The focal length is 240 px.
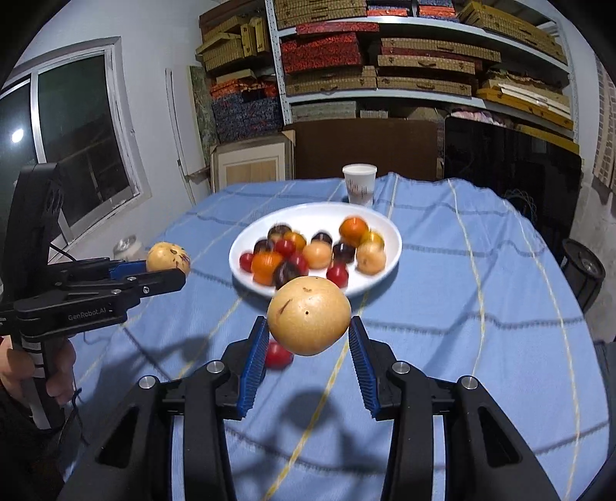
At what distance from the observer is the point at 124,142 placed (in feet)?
3.11

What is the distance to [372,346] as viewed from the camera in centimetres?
8.8

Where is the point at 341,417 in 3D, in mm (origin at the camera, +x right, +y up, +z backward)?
(28, -136, -175)

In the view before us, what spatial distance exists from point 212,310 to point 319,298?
240 mm

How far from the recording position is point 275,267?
29.6 centimetres

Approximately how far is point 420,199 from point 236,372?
545mm

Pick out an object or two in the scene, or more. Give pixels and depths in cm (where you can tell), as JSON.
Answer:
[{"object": "black stool", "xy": [583, 270]}, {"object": "red fruit", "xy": [277, 355], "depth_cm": 21.4}, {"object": "plate", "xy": [246, 247]}]

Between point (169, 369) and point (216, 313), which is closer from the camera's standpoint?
point (169, 369)

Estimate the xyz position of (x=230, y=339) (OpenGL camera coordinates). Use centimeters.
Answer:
(-9.4, -9.0, -26.0)

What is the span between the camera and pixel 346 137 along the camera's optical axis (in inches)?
46.81

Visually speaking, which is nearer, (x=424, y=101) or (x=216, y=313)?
(x=216, y=313)

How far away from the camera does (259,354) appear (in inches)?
3.67

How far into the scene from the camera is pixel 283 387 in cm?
20.7

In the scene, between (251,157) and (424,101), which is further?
(251,157)

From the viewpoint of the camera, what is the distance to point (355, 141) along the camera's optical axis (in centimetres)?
118.3

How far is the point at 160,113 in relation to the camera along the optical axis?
3.443 feet

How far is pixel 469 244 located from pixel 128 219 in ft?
5.08

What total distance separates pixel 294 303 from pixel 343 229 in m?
0.26
